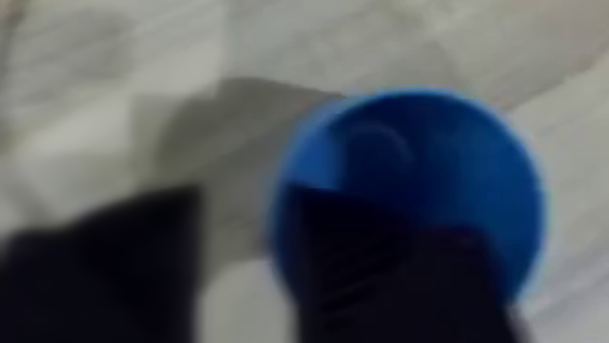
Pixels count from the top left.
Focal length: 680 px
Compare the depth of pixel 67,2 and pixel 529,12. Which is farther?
Pixel 529,12.
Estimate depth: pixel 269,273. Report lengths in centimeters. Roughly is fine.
~29cm.
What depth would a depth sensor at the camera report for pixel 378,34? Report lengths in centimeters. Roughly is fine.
~29cm.
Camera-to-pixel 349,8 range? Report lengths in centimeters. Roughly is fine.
~28cm.
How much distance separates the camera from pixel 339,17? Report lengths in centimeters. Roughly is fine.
~28cm.
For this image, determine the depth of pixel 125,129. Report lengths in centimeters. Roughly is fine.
~27cm.
